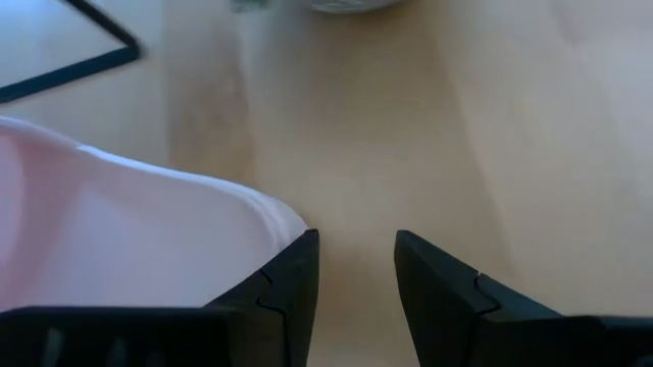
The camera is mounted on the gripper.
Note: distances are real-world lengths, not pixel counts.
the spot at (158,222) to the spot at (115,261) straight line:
3.0cm
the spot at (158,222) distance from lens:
15.6cm
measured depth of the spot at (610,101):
12.0cm
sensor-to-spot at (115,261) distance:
15.9cm
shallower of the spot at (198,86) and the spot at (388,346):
The spot at (388,346)
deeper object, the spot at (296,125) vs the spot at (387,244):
The spot at (296,125)
